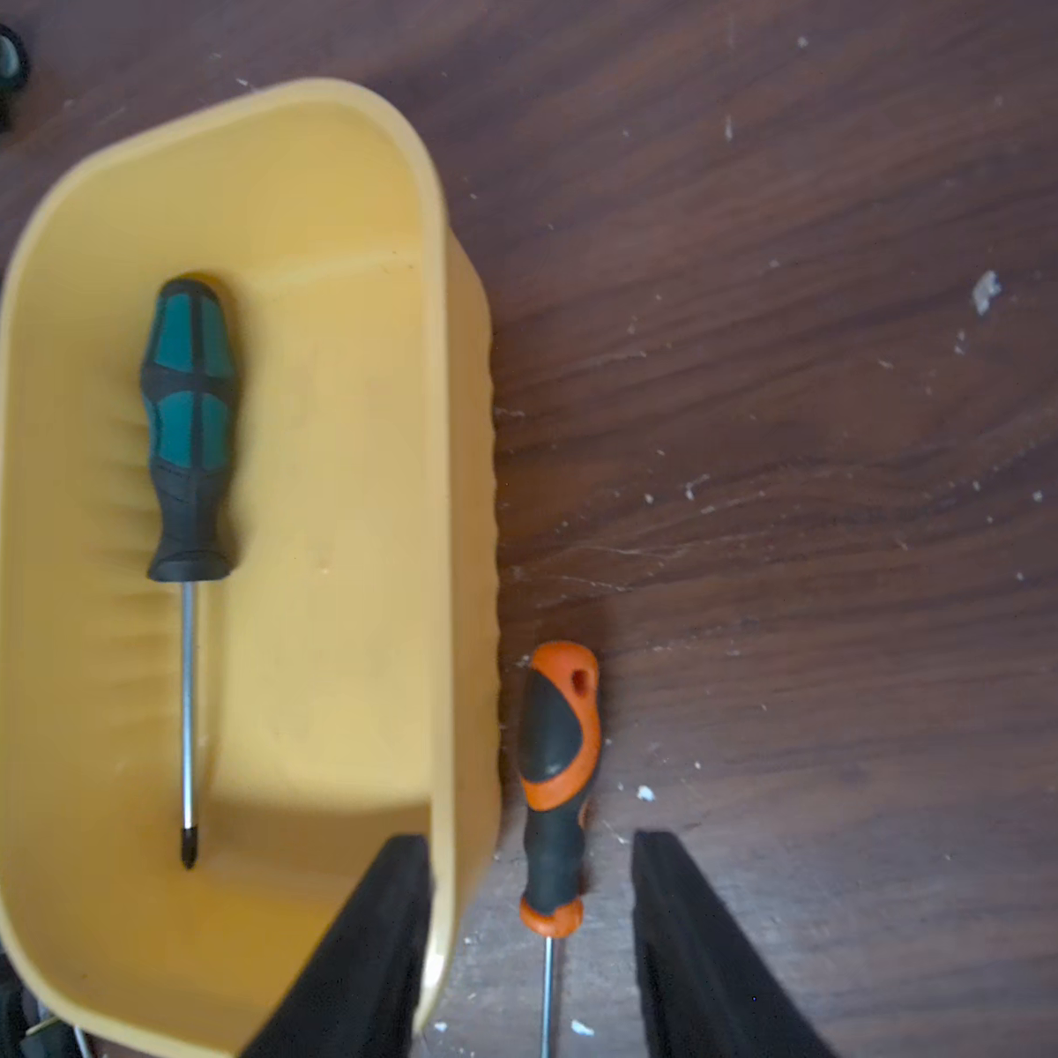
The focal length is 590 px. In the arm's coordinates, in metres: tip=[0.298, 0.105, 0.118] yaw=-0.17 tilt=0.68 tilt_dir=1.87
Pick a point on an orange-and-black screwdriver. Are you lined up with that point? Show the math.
Orange-and-black screwdriver: at (555, 760)
Where the gripper would land if lowered vertically: (616, 746)
Error right in the picture ≈ -0.012 m
Error up in the picture ≈ 0.000 m
Picture right, in the arm's axes = (cos(yaw), sin(yaw)) = (cos(-0.17), sin(-0.17)) = (0.986, -0.169)
Picture up, in the arm's axes = (-sin(yaw), cos(yaw)) = (0.169, 0.986)
Move = error right × picture right + error up × picture up = -0.012 × (0.986, -0.169) + 0.000 × (0.169, 0.986) = (-0.012, 0.002) m
New position = tip + move = (0.298, 0.105) + (-0.012, 0.002) = (0.286, 0.107) m
Length of the move = √((-0.012)² + 0.002²) = 0.012 m
Lined up (within 0.02 m)? 0.012 < 0.02, so yes
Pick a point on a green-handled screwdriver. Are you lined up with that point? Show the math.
Green-handled screwdriver: at (186, 431)
Where the gripper would land if lowered vertically: (616, 746)
Error right in the picture ≈ -0.151 m
Error up in the picture ≈ 0.101 m
Picture right, in the arm's axes = (cos(yaw), sin(yaw)) = (cos(-0.17), sin(-0.17)) = (0.986, -0.169)
Picture up, in the arm's axes = (-sin(yaw), cos(yaw)) = (0.169, 0.986)
Move = error right × picture right + error up × picture up = -0.151 × (0.986, -0.169) + 0.101 × (0.169, 0.986) = (-0.132, 0.125) m
New position = tip + move = (0.298, 0.105) + (-0.132, 0.125) = (0.166, 0.230) m
Length of the move = √((-0.132)² + 0.125²) = 0.182 m
Lined up (within 0.02 m)? 0.182 ≥ 0.02, so no
